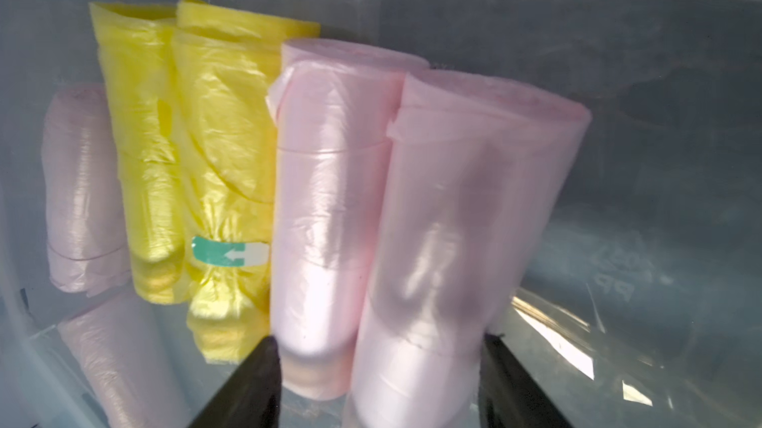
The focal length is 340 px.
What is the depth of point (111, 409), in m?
0.25
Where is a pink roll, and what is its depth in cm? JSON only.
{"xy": [466, 219], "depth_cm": 8.1}
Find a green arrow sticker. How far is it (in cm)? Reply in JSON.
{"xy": [214, 252], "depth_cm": 12.5}
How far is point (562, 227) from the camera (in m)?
0.11
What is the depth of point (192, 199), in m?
0.12
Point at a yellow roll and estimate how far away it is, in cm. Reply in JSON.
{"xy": [134, 28], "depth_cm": 12.2}
